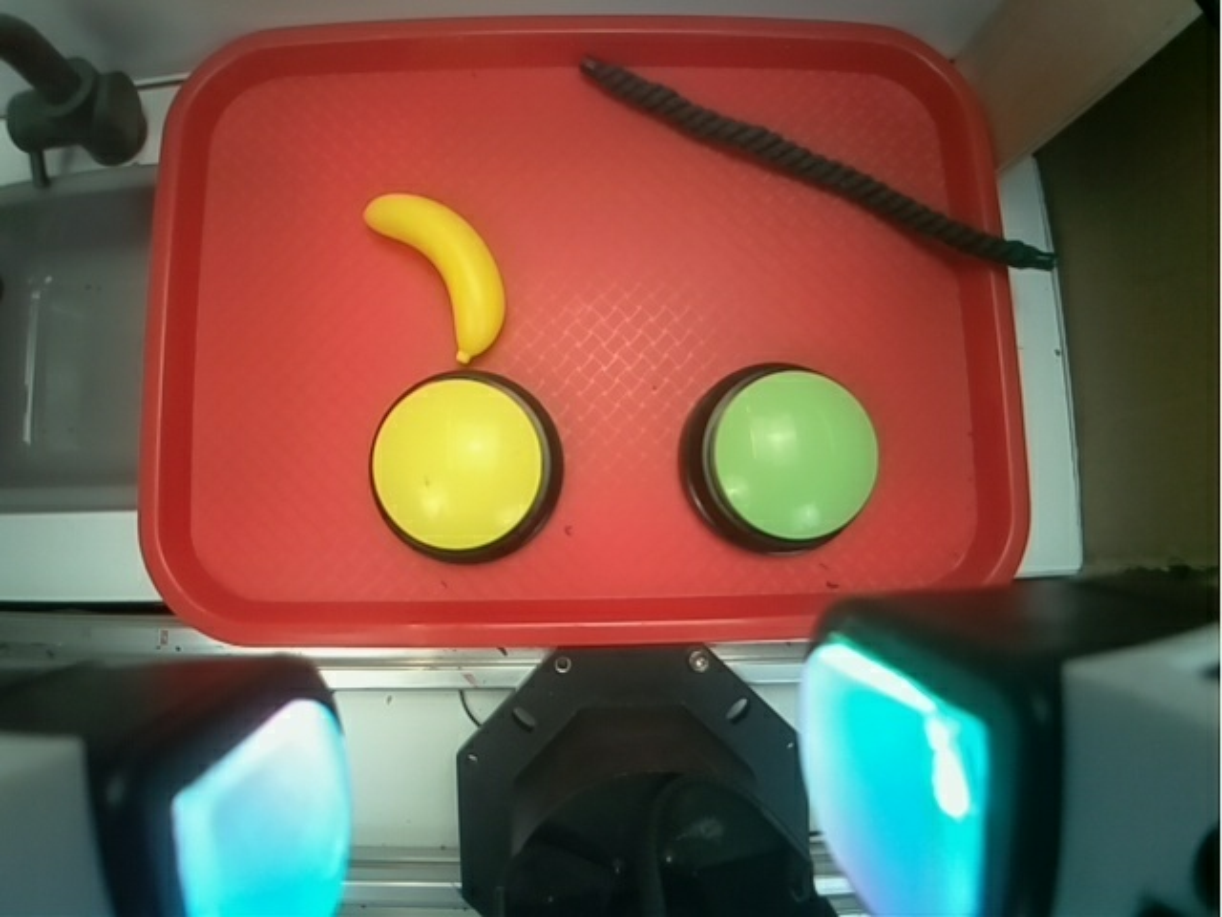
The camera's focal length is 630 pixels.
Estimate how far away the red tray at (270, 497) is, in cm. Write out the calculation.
True span ~ 43.7 cm
Edges: (147, 332), (1012, 332)
Span in pixels = 1012 - 147 = 865 px
Depth = focal length * true span / span in pixels = 630 * 43.7 / 865 = 31.8 cm
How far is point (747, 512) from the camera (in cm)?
28.1
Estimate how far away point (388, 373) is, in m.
0.32
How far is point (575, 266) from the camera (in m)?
0.32
